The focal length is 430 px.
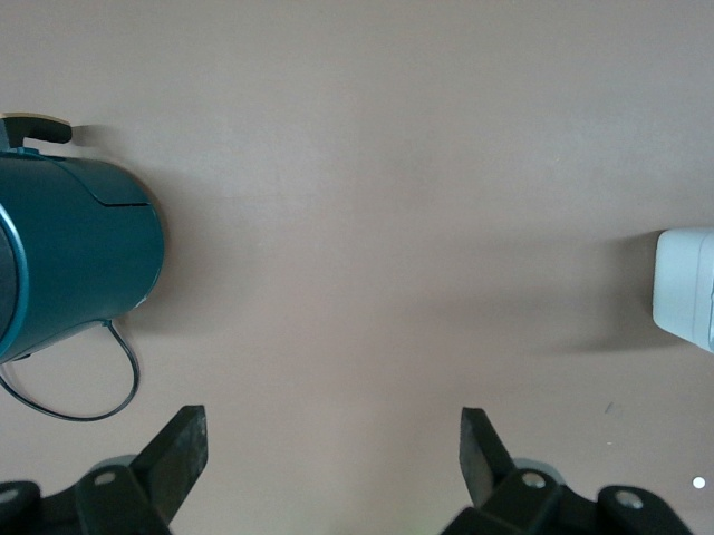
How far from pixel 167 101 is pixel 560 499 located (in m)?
0.65

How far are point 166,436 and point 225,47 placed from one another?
1.918 ft

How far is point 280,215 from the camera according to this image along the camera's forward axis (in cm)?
61.4

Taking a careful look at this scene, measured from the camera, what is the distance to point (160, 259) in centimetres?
61.8

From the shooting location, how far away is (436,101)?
581 mm

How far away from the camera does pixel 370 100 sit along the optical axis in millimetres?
584

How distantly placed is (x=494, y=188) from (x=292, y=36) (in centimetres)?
34.2

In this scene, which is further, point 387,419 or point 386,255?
point 387,419

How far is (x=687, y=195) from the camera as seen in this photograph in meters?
0.59

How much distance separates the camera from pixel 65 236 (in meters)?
0.44

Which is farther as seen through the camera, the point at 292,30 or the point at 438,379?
the point at 438,379

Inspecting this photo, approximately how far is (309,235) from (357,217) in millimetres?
73

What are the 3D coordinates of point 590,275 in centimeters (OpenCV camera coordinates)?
(32.9, 0.5, 61.4)

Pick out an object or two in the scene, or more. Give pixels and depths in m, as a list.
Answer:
- bin (687, 289): 0.530 m

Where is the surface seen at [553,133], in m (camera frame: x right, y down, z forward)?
(0.262, -0.189, 0.583)

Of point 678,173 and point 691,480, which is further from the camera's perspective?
point 691,480

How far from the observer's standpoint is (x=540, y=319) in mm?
627

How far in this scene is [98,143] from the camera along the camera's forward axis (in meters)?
0.60
